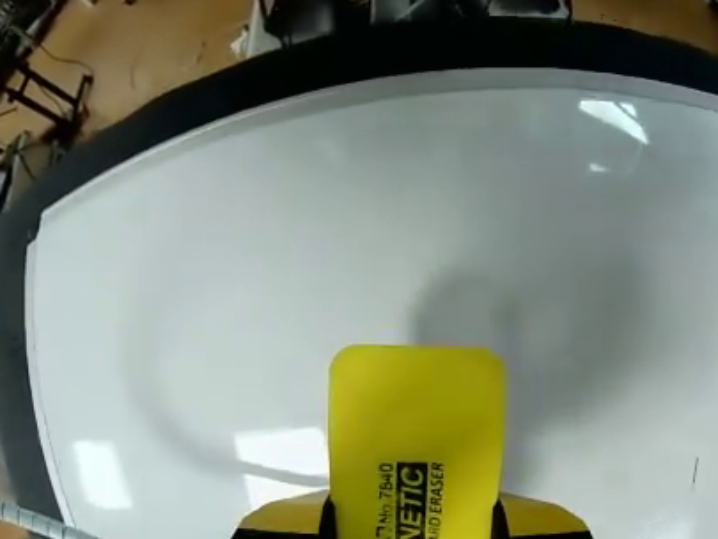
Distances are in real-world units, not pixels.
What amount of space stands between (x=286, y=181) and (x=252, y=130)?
44 mm

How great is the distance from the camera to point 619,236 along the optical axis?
15.3 cm

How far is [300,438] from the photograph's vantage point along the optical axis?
0.16m

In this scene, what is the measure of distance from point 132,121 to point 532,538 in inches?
12.54

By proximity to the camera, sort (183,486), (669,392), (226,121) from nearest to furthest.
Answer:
(669,392) < (183,486) < (226,121)

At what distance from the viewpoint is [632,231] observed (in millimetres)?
153

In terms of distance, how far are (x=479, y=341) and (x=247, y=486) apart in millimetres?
138

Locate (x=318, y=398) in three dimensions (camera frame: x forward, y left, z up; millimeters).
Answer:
(165, 20, -58)

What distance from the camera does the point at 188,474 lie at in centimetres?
17.1

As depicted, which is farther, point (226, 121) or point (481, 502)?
point (226, 121)

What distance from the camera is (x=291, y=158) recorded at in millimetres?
189

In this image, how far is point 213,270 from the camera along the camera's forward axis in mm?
186

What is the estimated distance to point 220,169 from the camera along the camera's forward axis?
197 millimetres

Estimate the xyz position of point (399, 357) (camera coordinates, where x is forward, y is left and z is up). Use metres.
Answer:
(0.091, -0.010, -0.022)

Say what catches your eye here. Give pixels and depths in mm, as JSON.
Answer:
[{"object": "whiteboard eraser", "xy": [417, 417], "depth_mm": 85}]

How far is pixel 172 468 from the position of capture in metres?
0.17

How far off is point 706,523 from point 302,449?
24.9 cm
